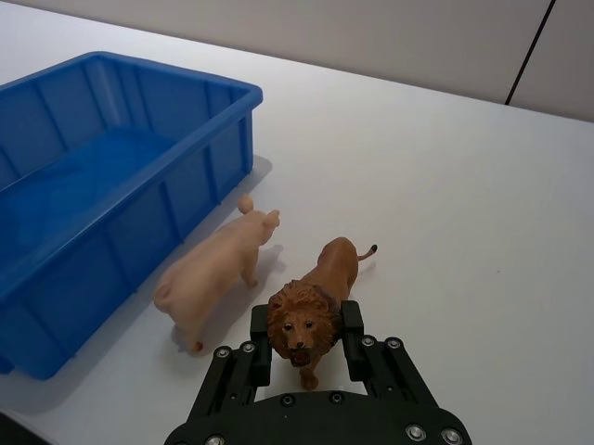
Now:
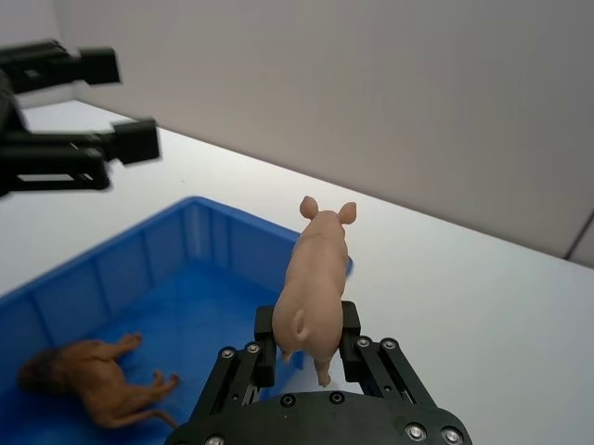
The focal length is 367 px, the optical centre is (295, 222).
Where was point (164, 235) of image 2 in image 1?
[68, 93]
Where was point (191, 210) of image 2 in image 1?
[96, 68]
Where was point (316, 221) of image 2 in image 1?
moved
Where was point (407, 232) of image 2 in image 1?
[345, 90]
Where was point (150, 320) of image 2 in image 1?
[65, 178]
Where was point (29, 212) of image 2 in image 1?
out of view
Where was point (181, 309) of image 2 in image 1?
[98, 167]
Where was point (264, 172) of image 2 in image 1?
[195, 51]
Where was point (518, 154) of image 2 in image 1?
out of view
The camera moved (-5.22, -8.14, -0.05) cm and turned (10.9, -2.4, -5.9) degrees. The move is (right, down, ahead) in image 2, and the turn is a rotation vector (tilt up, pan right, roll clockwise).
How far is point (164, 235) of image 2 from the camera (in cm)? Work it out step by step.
In image 1: (68, 93)
Lens distortion: small
Corrected for the turn = (68, 93) rotated by (-10.9, 2.4, 5.9) degrees = (109, 149)
Disparity in y = 149 - 235 = -86 px
Pixels from centre = 149 - 222 = -73 px
Depth = (focal length * move down - pixels from centre * move ahead) / disparity = (367 * (-8.14) - (-73) * (-0.05)) / (-86) = (-2987.38 - 3.65) / (-86) = -2991.03 / (-86) = 34.8 cm
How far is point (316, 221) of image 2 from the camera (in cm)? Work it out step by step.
In image 1: it moved, so can't triangulate
Depth: about 18.9 cm
